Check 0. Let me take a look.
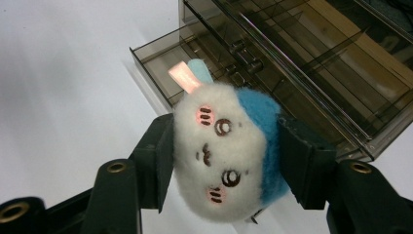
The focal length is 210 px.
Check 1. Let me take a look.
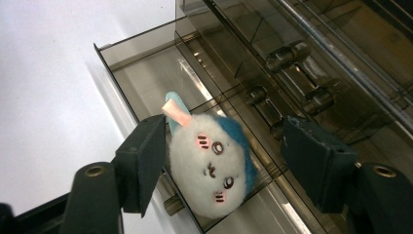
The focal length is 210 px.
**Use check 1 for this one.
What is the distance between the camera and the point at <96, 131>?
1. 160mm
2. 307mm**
1.

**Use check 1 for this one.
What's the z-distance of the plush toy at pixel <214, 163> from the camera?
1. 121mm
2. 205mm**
1.

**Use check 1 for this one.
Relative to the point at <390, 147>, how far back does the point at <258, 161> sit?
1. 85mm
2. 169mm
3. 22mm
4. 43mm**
1.

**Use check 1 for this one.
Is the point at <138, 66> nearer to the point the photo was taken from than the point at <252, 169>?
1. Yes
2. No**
2.

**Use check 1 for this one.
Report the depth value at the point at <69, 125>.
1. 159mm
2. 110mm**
1.

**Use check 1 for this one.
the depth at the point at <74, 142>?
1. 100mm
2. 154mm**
2.

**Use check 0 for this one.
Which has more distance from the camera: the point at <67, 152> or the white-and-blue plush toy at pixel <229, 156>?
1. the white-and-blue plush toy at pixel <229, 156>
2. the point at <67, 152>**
2.

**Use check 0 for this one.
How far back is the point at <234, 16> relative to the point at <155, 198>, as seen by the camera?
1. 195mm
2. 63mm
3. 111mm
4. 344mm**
3.

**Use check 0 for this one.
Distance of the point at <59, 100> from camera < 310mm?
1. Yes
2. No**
1.

